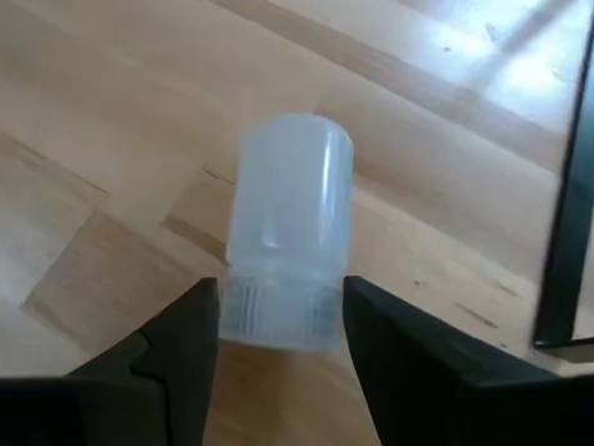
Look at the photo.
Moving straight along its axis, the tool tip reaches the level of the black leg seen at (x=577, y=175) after 4.6 cm.
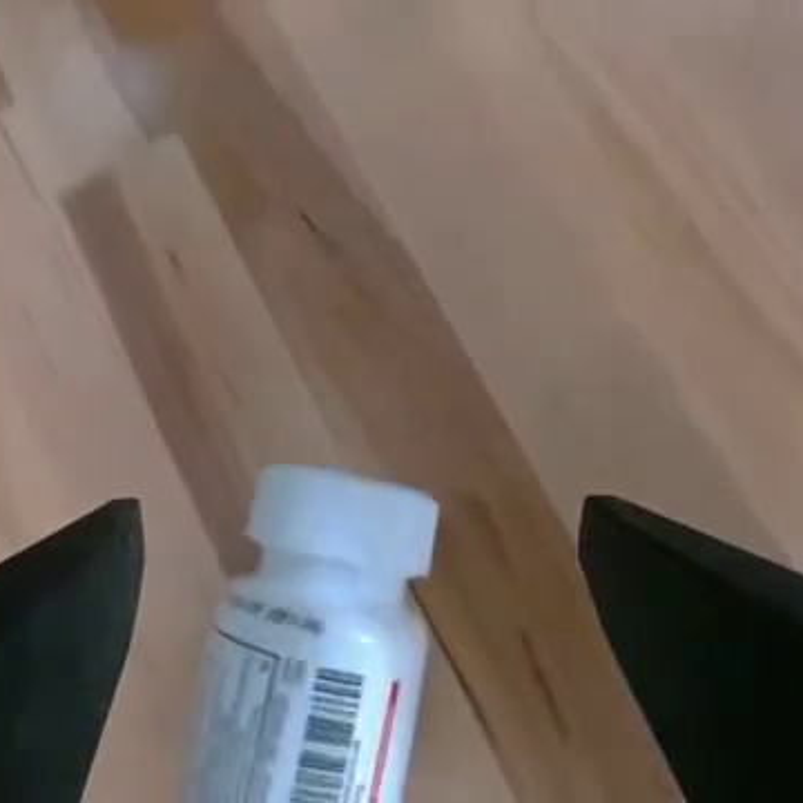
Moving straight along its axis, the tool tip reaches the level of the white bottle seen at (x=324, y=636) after 2.1 cm.
